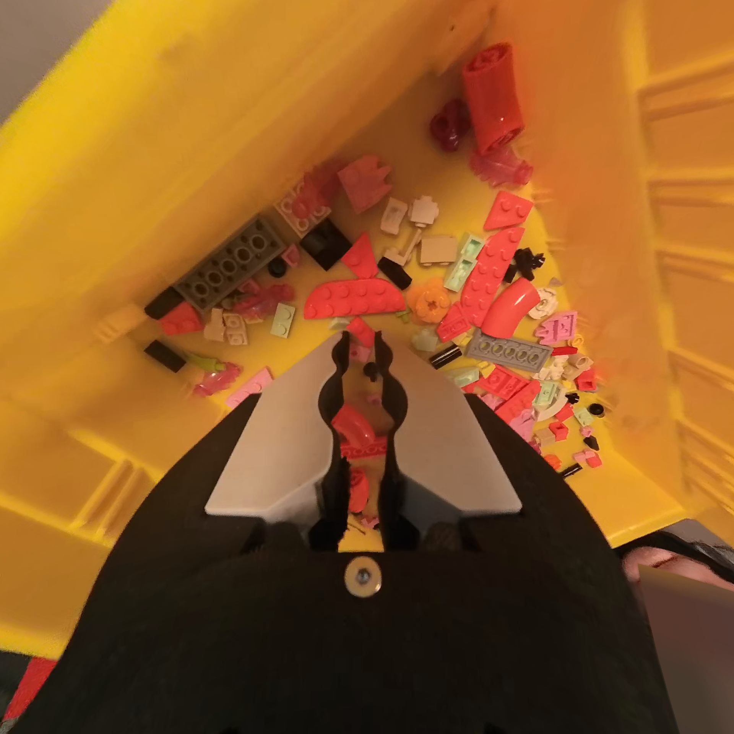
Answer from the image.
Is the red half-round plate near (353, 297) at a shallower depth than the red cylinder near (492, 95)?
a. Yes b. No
b.
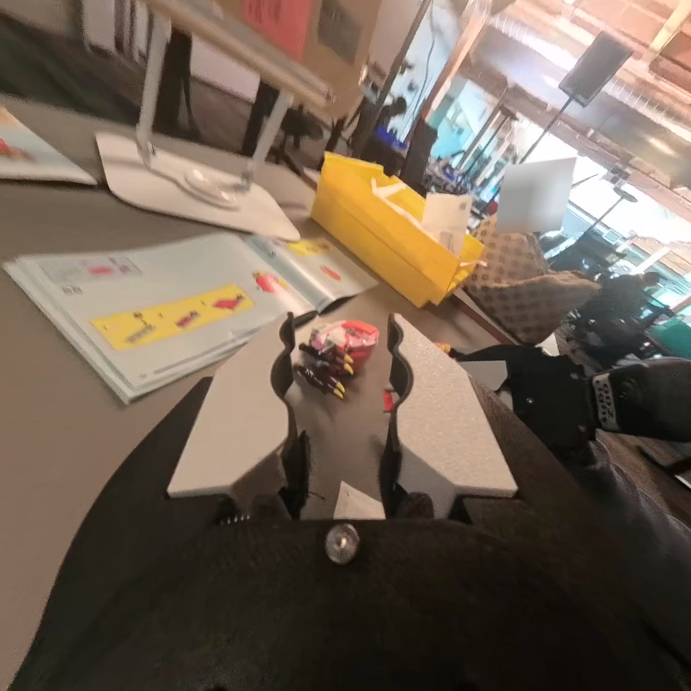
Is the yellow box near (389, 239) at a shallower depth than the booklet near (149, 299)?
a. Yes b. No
b.
